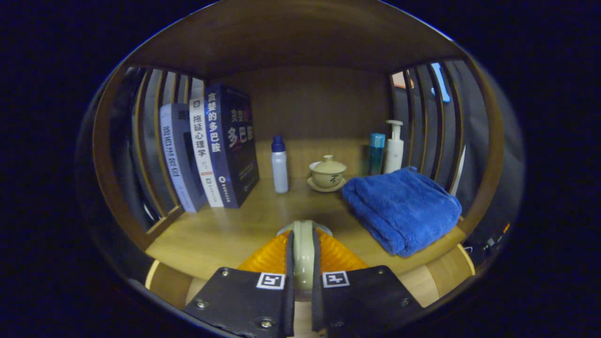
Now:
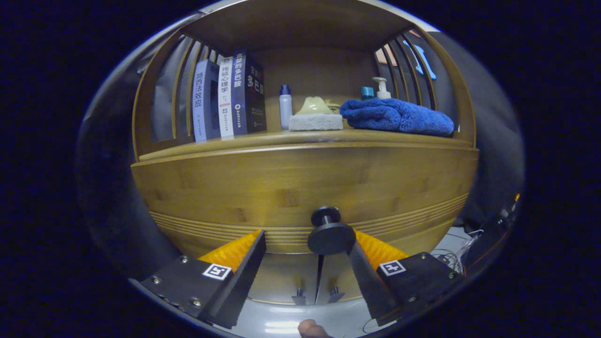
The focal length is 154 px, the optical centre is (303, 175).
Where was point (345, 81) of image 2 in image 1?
[351, 119]
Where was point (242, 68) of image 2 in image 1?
[218, 121]
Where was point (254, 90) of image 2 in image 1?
[240, 145]
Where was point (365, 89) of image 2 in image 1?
[375, 138]
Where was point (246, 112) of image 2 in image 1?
[233, 185]
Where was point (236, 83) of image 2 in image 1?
[214, 147]
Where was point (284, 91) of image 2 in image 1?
[277, 146]
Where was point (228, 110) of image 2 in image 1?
[212, 180]
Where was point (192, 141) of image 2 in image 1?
[183, 212]
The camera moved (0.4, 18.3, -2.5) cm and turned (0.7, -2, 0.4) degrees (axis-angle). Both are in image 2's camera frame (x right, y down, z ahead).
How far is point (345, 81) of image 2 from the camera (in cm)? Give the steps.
Match in image 1: (351, 119)
Lens distortion: too large to triangulate
Depth ≈ 40.2 cm
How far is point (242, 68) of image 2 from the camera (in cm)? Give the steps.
Match in image 1: (218, 121)
Lens distortion: too large to triangulate
Depth ≈ 24.6 cm
